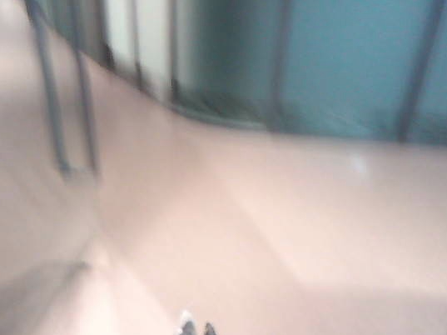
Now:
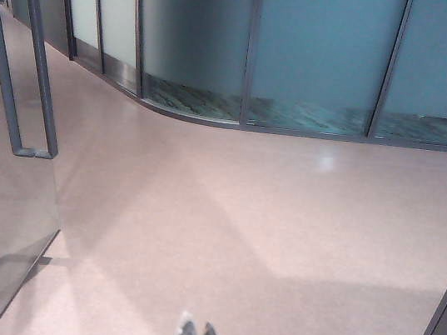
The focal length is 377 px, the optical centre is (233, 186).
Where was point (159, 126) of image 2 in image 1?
[188, 132]
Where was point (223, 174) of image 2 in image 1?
[250, 179]
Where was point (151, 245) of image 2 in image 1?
[180, 250]
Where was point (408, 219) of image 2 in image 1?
[438, 224]
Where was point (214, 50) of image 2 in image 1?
[241, 56]
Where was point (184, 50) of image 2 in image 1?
[211, 57]
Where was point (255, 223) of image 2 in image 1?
[282, 229]
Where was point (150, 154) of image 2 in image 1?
[179, 160]
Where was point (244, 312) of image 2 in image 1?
[270, 317]
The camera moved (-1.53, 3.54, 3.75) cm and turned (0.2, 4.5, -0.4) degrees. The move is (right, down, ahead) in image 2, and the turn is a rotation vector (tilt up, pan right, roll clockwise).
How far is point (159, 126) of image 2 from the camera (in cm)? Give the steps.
In image 1: (188, 132)
Lens distortion: small
Corrected for the turn = (188, 132) rotated by (-0.2, -4.5, 0.4) degrees = (158, 132)
Parallax in y = 132 − 126 = 6 px, too small to triangulate
Depth ≈ 248.5 cm
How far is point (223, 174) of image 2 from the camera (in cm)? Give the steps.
In image 1: (250, 179)
Lens distortion: small
Corrected for the turn = (250, 179) rotated by (-0.2, -4.5, 0.4) degrees = (220, 180)
Parallax in y = 180 − 174 = 6 px, too small to triangulate
Depth ≈ 199.4 cm
